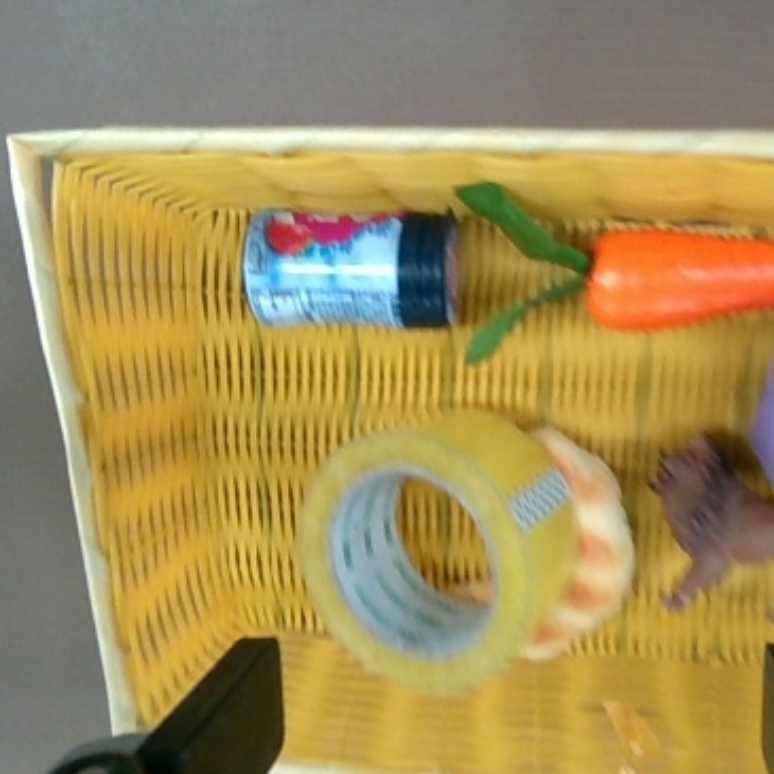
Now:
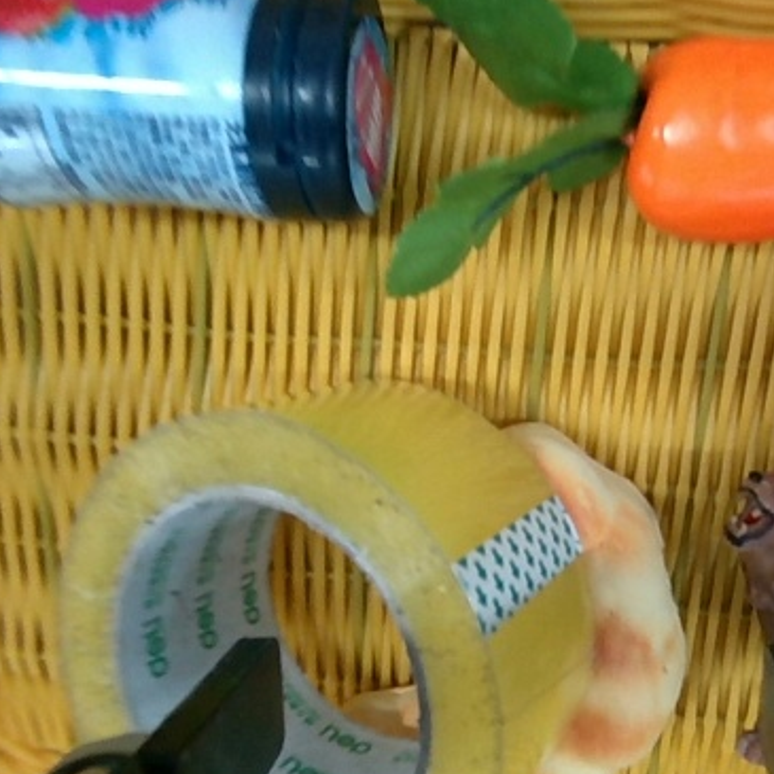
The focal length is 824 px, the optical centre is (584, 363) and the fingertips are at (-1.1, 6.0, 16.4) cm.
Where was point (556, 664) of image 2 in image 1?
[558, 554]
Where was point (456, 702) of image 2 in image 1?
[509, 570]
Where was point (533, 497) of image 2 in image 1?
[543, 467]
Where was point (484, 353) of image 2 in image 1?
[514, 388]
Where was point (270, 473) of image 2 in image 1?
[413, 459]
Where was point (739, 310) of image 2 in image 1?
[656, 362]
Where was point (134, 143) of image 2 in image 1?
[342, 301]
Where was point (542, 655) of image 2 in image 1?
[550, 548]
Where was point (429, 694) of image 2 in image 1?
[494, 565]
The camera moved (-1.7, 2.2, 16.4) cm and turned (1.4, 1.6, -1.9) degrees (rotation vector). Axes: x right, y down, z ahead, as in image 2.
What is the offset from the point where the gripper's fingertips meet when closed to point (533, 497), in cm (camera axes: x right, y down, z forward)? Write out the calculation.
In image 1: (543, 467)
Lens distortion: small, but there's too little parallax to triangulate reliably
Depth by eye ~ 18.1 cm
Right of the camera = (x - centre x) * depth / focal length = (533 - 584) * 18.1 / 824 = -1.1 cm
Down from the camera = (y - centre y) * depth / focal length = (497 - 363) * 18.1 / 824 = 2.9 cm
From the fingertips = (right, down, depth) - fingertips = (-1.1, 2.9, 18.1) - (-1.1, 6.0, 16.4) = (0.0, -3.1, 1.7) cm
Between the fingers? no
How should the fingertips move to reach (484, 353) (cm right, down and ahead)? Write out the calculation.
In image 1: (514, 388)
Lens distortion: small
Without the rotation = (514, 388) rotated by (-1.4, -1.6, 1.9) degrees = (490, 406)
Disparity in y = 406 - 353 = 53 px
Pixels from centre = 406 - 363 = 43 px
Depth = (focal length * move down - pixels from centre * move ahead) / disparity = (824 * 2.2 - 43 * 16.4) / 53 = (1812.8 - 705.2) / 53 = 1107.6 / 53 = 20.9 cm
Right of the camera = (x - centre x) * depth / focal length = (484 - 584) * 20.9 / 824 = -2.5 cm
Down from the camera = (y - centre y) * depth / focal length = (353 - 363) * 20.9 / 824 = -0.3 cm
From the fingertips = (right, down, depth) - fingertips = (-2.5, -0.3, 20.9) - (-1.1, 6.0, 16.4) = (-1.4, -6.3, 4.5) cm
Between the fingers? no
